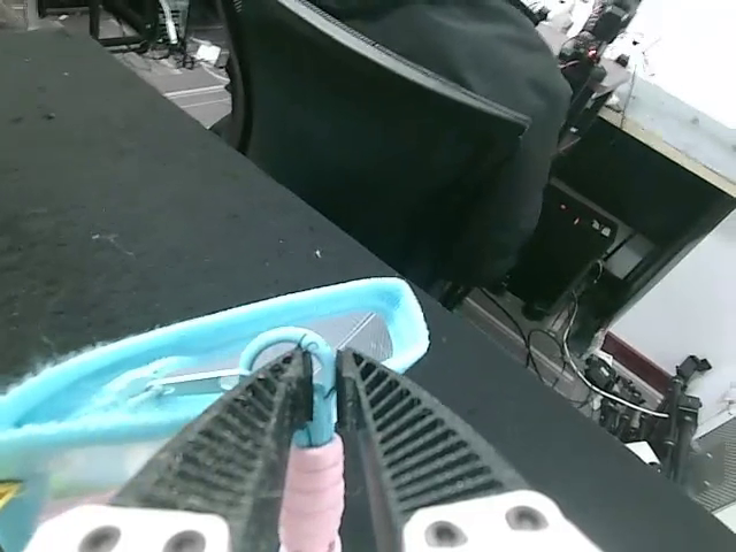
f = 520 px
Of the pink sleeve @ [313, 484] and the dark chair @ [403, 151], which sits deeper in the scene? The dark chair
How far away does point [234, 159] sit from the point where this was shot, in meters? Approximately 0.537 meters
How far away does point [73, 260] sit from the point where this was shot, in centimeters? Approximately 39.0 centimeters
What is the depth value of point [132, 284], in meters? Approximately 0.393 meters
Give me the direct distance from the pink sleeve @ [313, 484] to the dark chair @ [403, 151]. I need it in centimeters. Approximately 52.3 centimeters
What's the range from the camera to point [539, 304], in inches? Approximately 57.9 inches
